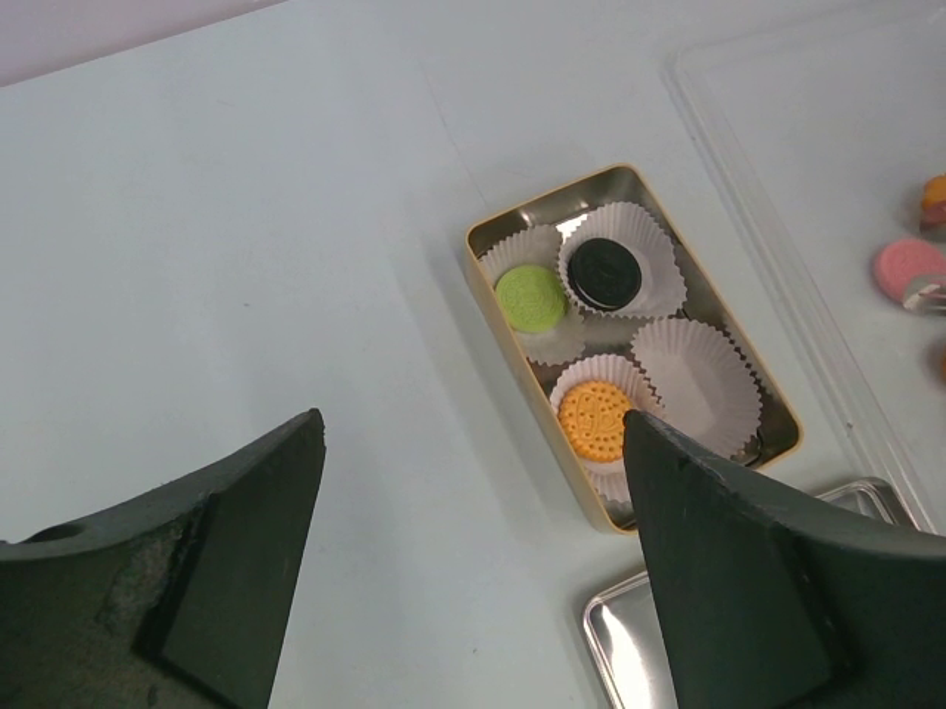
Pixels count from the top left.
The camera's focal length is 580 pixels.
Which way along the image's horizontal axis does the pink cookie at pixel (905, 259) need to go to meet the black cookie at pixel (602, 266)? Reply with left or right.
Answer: left
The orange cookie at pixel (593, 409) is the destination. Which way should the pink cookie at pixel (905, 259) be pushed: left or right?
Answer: left
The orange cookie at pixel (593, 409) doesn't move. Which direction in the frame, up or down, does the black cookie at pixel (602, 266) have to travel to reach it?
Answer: down
